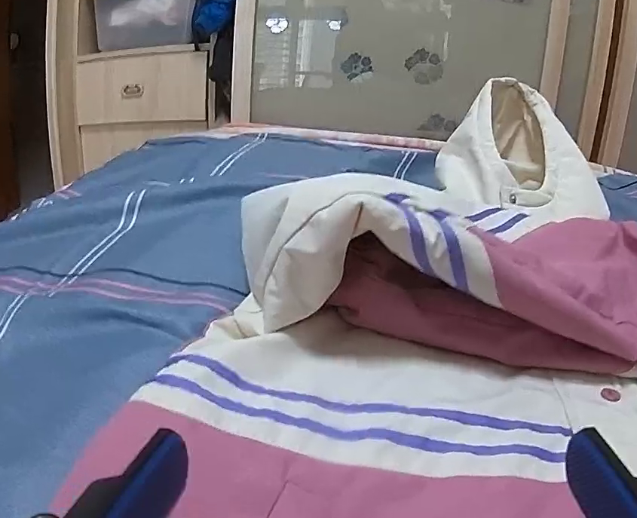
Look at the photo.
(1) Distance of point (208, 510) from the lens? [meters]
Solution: 0.162
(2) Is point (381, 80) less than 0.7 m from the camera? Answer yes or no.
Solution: no
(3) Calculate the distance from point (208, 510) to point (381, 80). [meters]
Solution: 1.090
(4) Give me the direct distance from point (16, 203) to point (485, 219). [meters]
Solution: 2.353
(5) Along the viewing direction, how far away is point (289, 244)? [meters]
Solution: 0.259
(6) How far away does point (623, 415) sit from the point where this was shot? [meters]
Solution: 0.233
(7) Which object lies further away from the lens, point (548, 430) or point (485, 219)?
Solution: point (485, 219)
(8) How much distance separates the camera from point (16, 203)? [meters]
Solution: 1.987
